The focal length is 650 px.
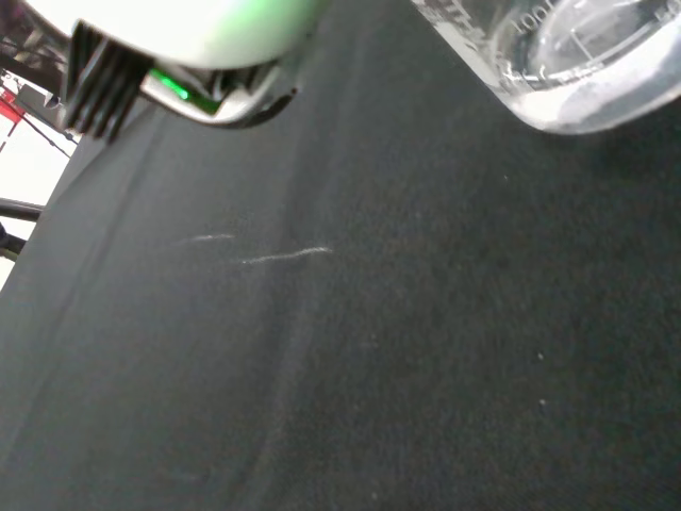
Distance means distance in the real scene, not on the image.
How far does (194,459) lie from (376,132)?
131mm

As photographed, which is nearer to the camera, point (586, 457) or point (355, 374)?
point (586, 457)

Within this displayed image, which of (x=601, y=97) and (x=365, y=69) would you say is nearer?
(x=601, y=97)

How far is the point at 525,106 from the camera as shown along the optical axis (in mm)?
160

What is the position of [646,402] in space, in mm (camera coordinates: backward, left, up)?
(-117, -54, -26)

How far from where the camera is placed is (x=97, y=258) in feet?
1.411

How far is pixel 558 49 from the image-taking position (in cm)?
14.3

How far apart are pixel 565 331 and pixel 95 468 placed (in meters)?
0.212

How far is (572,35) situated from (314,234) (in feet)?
0.389

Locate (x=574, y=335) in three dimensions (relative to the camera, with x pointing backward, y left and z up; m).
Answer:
(-0.135, -0.048, -0.016)

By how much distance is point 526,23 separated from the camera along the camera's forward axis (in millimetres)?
141

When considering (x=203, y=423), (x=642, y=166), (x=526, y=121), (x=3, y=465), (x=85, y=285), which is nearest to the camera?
(x=642, y=166)

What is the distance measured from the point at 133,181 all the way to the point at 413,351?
1.137 ft

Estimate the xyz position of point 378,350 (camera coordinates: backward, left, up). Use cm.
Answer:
(-17.8, -1.0, -2.6)

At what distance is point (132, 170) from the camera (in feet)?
1.574

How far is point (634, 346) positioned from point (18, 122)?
15.981 ft

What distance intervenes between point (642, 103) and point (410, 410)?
3.46 inches

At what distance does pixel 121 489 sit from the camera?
24.4cm

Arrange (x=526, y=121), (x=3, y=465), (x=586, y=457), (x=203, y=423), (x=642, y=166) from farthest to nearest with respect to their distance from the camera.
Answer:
1. (x=3, y=465)
2. (x=203, y=423)
3. (x=526, y=121)
4. (x=642, y=166)
5. (x=586, y=457)

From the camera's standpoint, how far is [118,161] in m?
0.529

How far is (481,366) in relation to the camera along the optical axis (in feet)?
0.487

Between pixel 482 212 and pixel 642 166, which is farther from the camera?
pixel 482 212

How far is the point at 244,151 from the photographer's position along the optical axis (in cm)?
33.1
